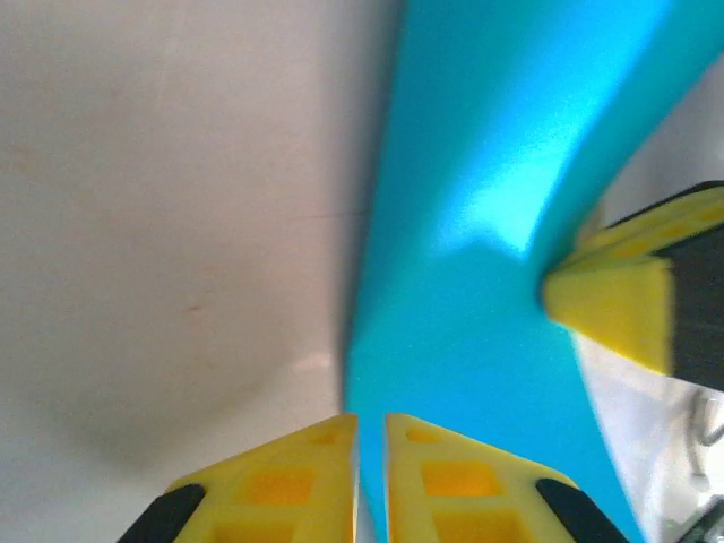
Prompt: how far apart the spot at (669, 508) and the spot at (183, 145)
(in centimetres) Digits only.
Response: 42.6

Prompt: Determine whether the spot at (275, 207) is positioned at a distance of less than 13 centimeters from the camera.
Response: yes

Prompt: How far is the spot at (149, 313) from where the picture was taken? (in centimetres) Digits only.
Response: 8.1

